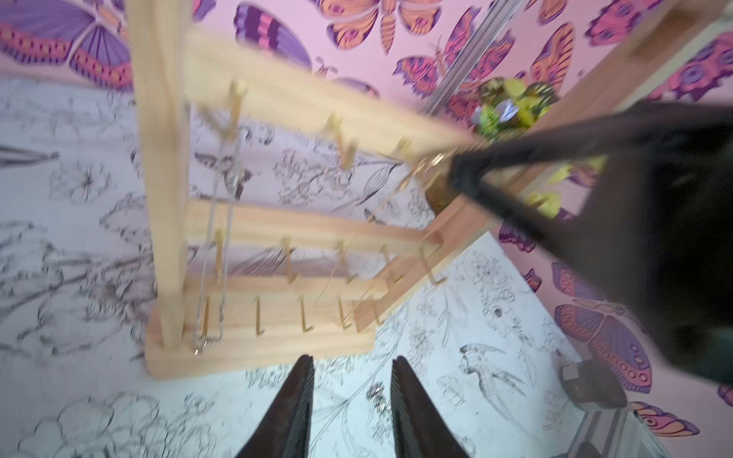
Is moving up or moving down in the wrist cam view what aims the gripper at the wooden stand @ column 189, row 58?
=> up
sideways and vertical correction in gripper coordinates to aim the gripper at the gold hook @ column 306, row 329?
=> 5.4cm left, 14.5cm down
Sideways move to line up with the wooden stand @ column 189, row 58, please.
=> 6.1cm left
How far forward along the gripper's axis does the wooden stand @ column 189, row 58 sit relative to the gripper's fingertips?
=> 4.8cm
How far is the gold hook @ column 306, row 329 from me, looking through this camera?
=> 29.3cm
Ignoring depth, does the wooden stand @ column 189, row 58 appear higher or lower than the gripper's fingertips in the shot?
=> higher
